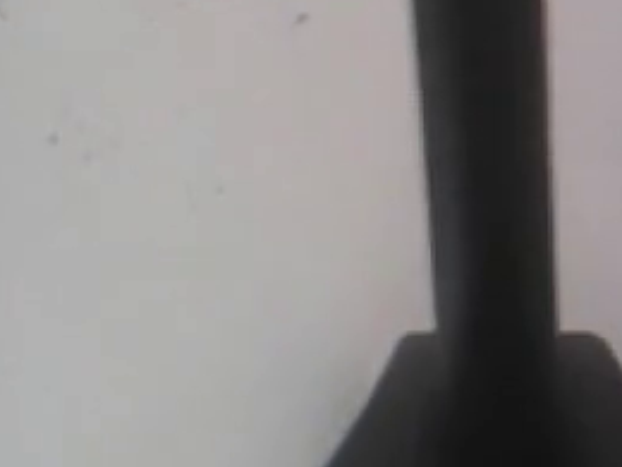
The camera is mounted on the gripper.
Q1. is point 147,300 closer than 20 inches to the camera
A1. Yep

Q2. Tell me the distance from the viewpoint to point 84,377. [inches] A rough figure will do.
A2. 12 inches

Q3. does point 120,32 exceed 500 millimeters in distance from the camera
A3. Nope

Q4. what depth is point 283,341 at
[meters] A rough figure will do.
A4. 0.22 meters

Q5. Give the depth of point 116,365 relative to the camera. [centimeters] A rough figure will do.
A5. 30 centimeters

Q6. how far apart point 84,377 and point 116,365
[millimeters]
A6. 24 millimeters

